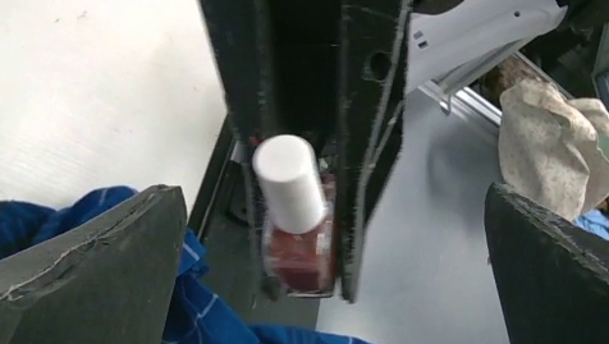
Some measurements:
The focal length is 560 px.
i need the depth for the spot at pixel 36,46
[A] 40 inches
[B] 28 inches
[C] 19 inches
[C]
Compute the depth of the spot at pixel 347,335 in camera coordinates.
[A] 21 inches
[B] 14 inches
[A]
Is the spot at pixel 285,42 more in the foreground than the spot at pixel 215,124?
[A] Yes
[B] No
[A]
